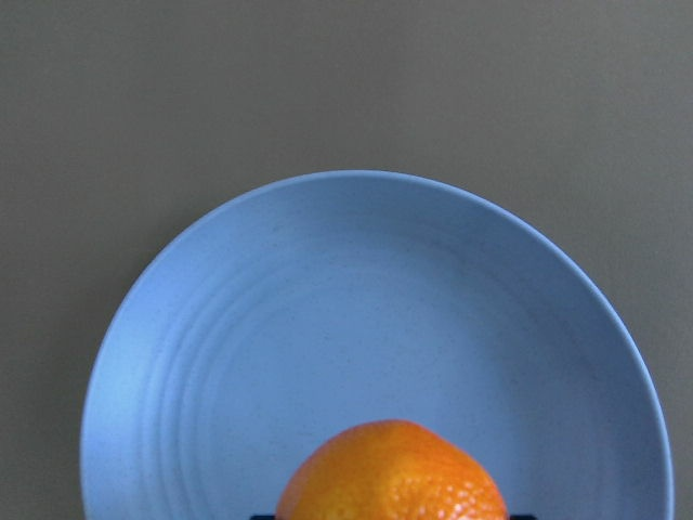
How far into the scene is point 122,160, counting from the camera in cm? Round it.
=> 24 centimeters
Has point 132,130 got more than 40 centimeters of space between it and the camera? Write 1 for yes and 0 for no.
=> 0
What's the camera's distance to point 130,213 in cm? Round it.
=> 23 centimeters
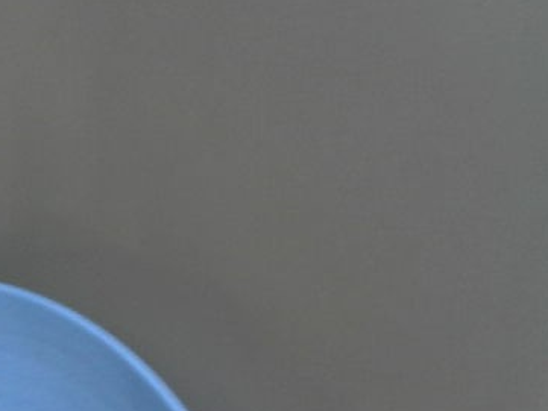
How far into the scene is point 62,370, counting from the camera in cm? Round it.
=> 25 centimeters
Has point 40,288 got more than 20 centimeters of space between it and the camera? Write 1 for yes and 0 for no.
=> 1
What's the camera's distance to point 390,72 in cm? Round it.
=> 25 centimeters
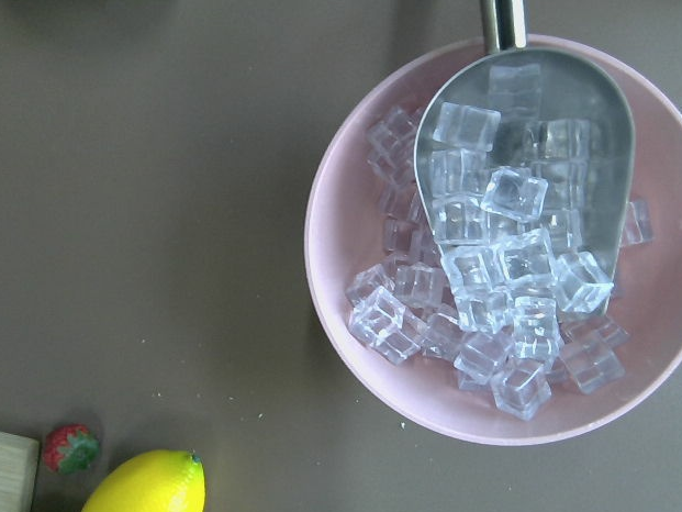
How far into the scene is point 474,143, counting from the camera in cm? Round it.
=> 25 centimeters
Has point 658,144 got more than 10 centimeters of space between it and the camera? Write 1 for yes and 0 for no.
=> 1
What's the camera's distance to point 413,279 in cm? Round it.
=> 29 centimeters
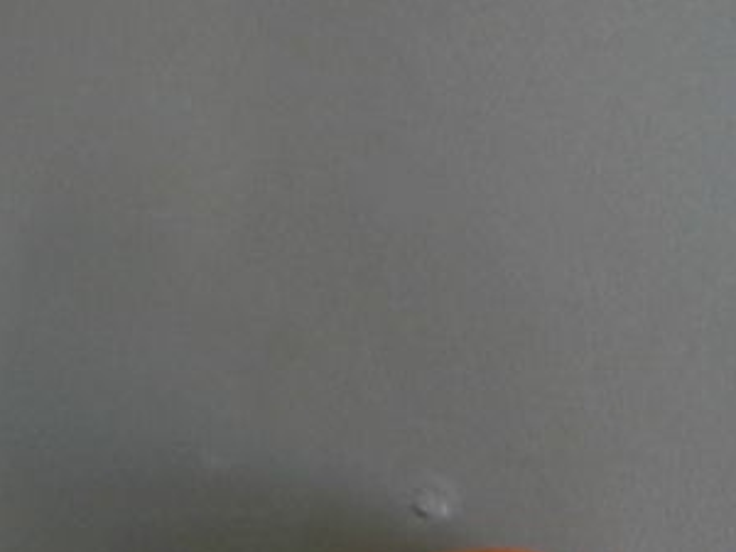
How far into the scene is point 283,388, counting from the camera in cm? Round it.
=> 18 centimeters
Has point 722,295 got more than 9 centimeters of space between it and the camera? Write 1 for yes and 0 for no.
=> 1
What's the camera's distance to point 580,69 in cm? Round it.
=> 18 centimeters
